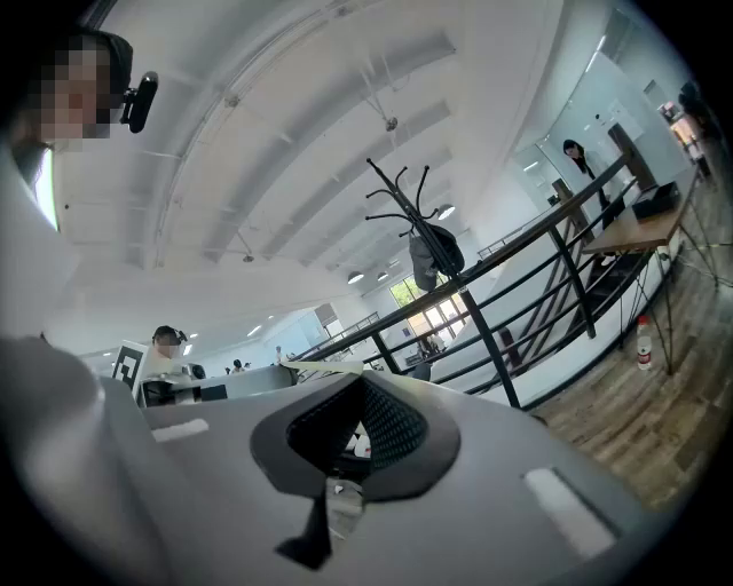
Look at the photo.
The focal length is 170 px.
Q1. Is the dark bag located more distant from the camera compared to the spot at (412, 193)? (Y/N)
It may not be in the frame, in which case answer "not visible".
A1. N

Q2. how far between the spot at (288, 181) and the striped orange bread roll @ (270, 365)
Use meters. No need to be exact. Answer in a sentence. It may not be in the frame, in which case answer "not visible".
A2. not visible

